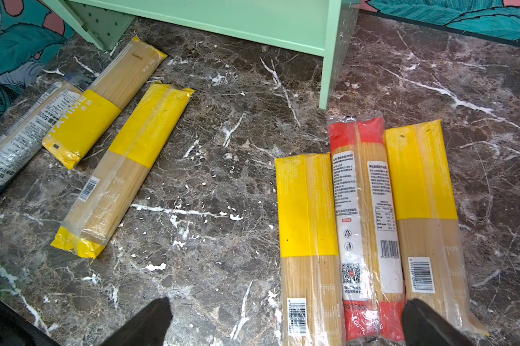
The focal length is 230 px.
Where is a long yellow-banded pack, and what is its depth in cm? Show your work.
Location: (112, 185)
Edge pixels: (103, 156), (143, 180)
Span in the image = √((143 - 103)² + (180 - 156)²) = 47 px
Real span ≈ 7.9 cm
Depth = focal length × real span / span in the image = 230 × 7.9 / 47 = 38.7 cm
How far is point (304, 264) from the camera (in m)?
0.302
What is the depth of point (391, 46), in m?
0.448
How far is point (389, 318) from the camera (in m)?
0.277
